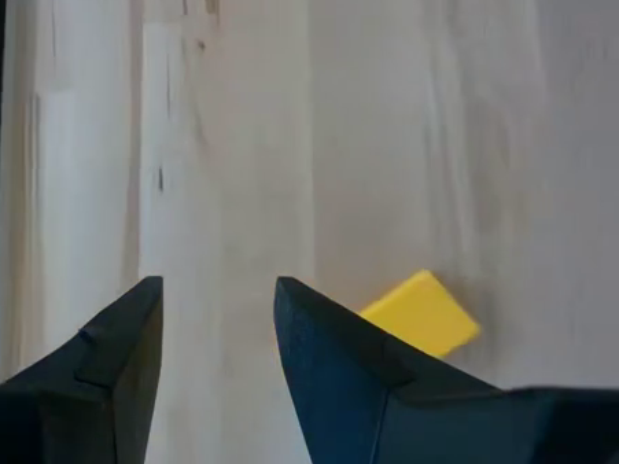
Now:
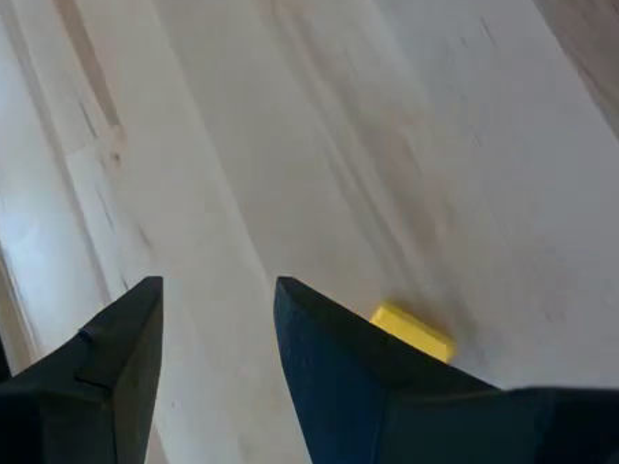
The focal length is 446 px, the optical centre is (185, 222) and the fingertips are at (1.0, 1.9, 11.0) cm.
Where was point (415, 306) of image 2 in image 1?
[451, 281]
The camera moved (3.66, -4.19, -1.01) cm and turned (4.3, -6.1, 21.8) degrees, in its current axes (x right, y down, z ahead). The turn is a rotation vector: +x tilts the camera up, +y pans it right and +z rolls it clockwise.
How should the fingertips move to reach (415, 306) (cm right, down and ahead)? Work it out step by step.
Same point in image 1: (451, 281)
Lens distortion: small
Corrected for the turn = (451, 281) rotated by (-4.3, 6.1, -21.8) degrees = (530, 199)
Shift in x = 530 - 415 = 115 px
Pixels from centre = 530 - 185 = 345 px
Depth = (focal length * move right - pixels from centre * move ahead) / shift = (446 * 3.66 - 345 * (-1.01)) / 115 = (1632.36 - (-348.45)) / 115 = 1980.81 / 115 = 17.2 cm
Right of the camera = (x - centre x) * depth / focal length = (415 - 185) * 17.2 / 446 = 8.9 cm
Down from the camera = (y - centre y) * depth / focal length = (306 - 222) * 17.2 / 446 = 3.2 cm
Offset = (right, down, depth) - fingertips = (8.9, 3.2, 17.2) - (1.0, 1.9, 11.0) = (7.9, 1.3, 6.2) cm
Between the fingers? no
